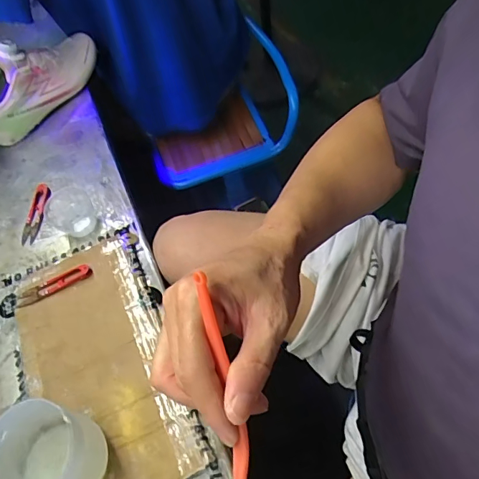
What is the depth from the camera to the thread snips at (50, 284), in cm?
57.3
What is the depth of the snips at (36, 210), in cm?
65.6
